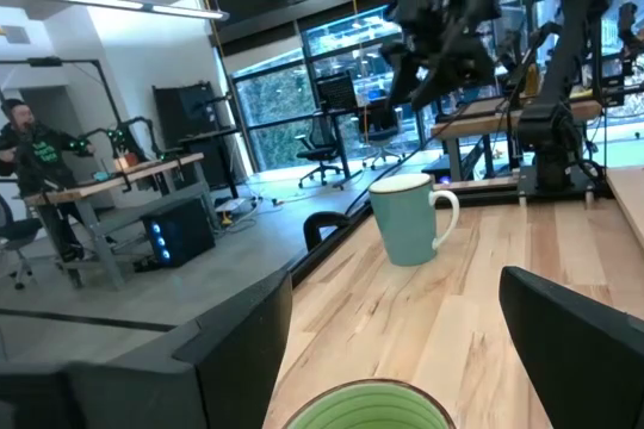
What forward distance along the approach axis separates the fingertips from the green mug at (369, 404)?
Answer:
6.2 centimeters
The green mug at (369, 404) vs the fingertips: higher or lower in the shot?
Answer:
Lower
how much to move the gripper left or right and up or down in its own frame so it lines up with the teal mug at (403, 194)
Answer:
Right: 5.0 centimeters; down: 9.2 centimeters
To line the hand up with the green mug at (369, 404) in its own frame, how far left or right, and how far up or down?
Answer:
Left: 0.4 centimeters; down: 10.7 centimeters
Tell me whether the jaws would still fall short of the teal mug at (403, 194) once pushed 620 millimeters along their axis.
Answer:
No
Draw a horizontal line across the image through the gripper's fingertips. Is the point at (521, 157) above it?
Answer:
Yes
